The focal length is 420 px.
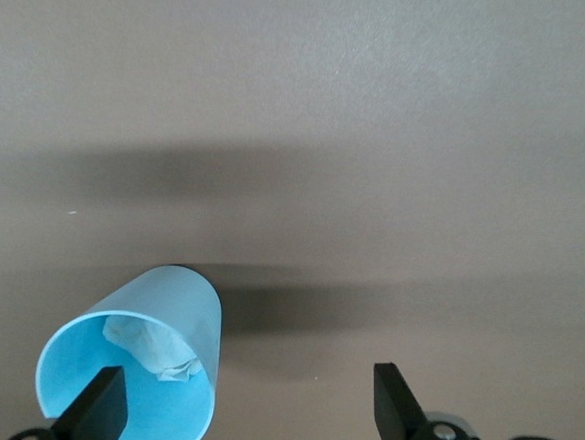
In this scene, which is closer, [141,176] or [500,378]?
[141,176]

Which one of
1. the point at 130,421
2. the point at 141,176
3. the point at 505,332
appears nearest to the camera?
the point at 130,421

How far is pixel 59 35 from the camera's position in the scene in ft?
0.72

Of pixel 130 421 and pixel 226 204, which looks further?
pixel 226 204

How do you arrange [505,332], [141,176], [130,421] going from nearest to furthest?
[130,421] → [141,176] → [505,332]

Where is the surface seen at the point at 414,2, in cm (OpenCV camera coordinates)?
(6.2, -11.0, 21.4)

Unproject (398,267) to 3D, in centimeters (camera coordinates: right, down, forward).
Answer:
(6.2, 2.8, 25.0)

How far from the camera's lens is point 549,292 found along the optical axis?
10.00 inches

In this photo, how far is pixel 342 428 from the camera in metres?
0.28

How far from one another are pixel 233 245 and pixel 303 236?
41 mm

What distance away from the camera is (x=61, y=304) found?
25.8 cm

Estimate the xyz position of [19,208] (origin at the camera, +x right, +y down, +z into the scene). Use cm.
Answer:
(-16.1, -0.7, 24.3)

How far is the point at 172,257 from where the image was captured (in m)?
0.25

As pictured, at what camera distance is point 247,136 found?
0.23m

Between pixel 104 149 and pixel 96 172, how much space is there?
1.4cm

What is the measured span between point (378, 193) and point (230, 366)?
0.467 feet

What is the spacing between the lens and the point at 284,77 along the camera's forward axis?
224mm

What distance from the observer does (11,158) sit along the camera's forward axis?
23.5 cm

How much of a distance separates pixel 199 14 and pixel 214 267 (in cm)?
13.9

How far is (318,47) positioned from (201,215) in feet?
0.37

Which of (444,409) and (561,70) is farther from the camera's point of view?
(444,409)

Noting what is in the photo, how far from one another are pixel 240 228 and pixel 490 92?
0.15m

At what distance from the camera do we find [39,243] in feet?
0.81
